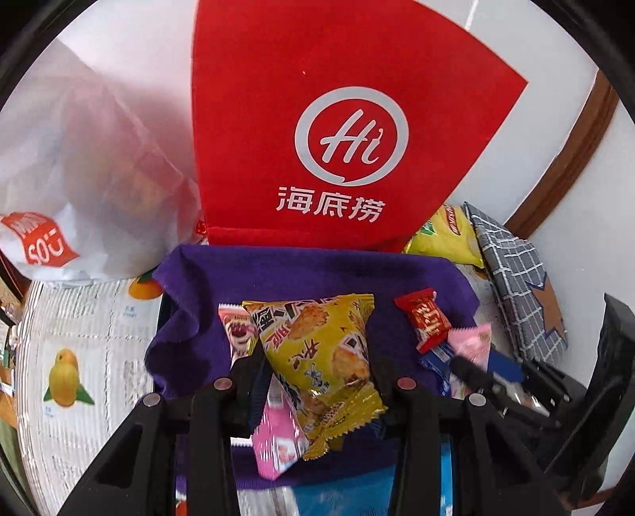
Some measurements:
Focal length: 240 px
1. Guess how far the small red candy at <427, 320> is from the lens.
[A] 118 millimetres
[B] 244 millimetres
B
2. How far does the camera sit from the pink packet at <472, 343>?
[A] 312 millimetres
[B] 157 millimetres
B
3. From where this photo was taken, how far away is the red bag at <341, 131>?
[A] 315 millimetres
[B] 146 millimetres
B
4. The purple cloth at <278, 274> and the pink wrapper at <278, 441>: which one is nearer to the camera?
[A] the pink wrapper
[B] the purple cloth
A
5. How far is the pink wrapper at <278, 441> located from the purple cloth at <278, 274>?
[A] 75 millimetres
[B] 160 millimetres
B
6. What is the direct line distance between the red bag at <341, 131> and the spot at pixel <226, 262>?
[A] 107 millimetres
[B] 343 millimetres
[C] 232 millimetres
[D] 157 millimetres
D
